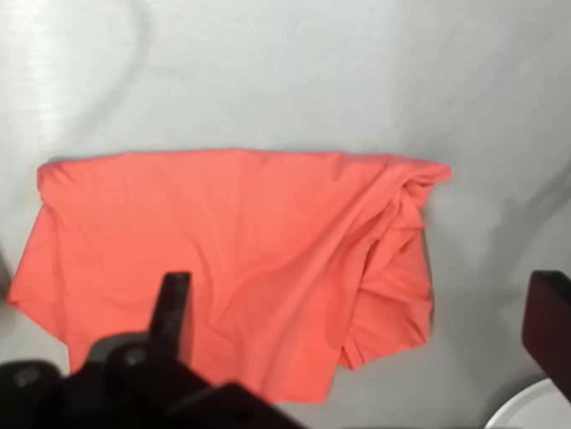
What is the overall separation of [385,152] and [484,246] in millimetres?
144

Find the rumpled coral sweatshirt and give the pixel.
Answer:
[252, 259]

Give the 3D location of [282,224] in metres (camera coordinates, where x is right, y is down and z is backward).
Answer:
(-0.004, 0.010, -0.598)

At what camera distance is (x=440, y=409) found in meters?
0.699

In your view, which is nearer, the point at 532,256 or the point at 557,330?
the point at 557,330

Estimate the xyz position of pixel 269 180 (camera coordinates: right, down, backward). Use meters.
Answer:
(-0.016, -0.032, -0.589)

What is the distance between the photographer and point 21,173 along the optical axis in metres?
0.586

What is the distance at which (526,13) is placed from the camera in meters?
0.583

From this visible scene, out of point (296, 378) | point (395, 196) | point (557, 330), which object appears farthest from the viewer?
point (296, 378)

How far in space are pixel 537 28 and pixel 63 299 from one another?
524 mm

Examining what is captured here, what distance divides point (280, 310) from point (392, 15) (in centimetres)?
29.3

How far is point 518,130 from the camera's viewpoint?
0.614m

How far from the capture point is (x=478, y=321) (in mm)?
670

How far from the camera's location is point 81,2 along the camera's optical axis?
54.9 cm

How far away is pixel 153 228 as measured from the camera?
59.9 cm

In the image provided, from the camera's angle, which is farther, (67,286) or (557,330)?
(67,286)

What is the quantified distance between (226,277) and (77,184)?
172 millimetres

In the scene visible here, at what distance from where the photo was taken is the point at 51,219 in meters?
0.591
